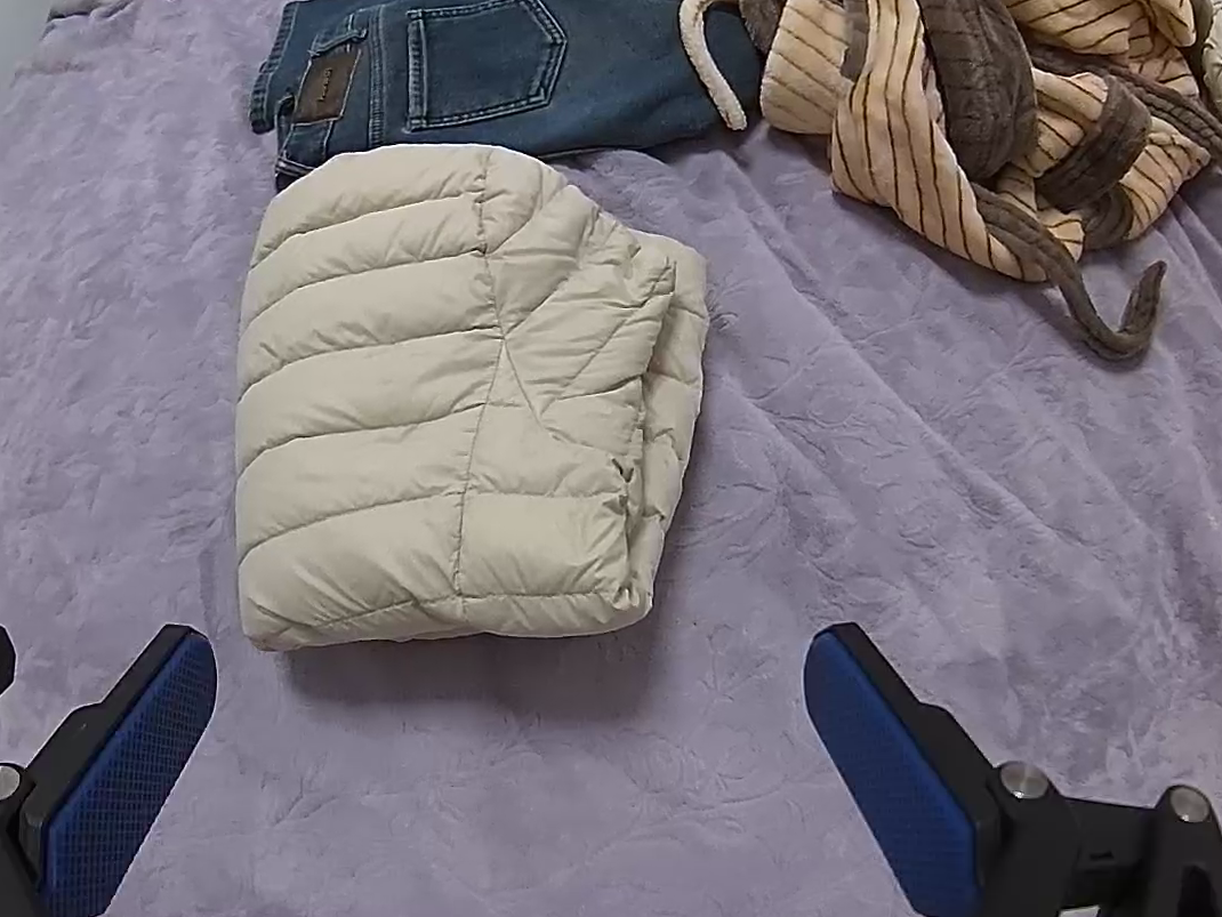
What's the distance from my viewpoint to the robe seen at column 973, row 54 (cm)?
The depth is 34.7 cm.
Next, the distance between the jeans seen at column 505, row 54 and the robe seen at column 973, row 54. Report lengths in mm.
366 mm
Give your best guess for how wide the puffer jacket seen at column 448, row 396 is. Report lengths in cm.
Best guess: 25.1 cm.
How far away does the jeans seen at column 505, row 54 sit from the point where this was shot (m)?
The depth is 0.524 m.
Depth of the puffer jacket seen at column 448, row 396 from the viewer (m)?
Depth: 0.330 m.
